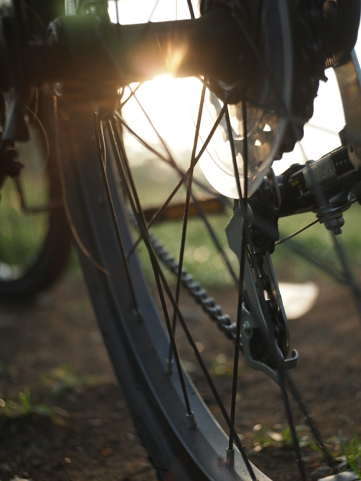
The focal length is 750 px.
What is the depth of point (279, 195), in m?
0.487
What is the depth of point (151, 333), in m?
0.616
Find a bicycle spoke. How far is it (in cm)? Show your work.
Position in the image: (240, 271)
Edges: (232, 461), (243, 100)
Size in pixels = √((243 − 232)² + (461 − 100)²) = 361 px
Real size ≈ 23.0 cm
Depth = focal length × real size / size in pixels = 750 × 23.0 / 361 = 47.8 cm
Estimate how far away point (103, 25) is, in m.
0.466
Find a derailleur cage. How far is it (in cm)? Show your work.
Position in the image: (262, 310)
Edges: (237, 208), (278, 383)
Size in pixels = √((278 − 237)² + (383 − 208)²) = 180 px
Real size ≈ 12.0 cm
Depth = focal length × real size / size in pixels = 750 × 12.0 / 180 = 50.0 cm
